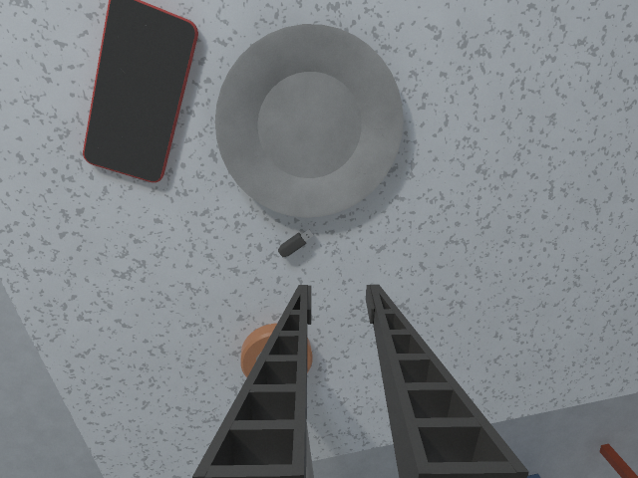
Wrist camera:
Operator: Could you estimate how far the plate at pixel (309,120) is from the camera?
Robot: 424mm
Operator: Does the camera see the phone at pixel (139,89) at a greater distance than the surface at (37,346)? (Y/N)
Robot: N
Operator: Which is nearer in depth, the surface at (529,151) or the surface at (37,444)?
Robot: the surface at (529,151)
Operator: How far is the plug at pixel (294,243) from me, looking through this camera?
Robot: 468mm
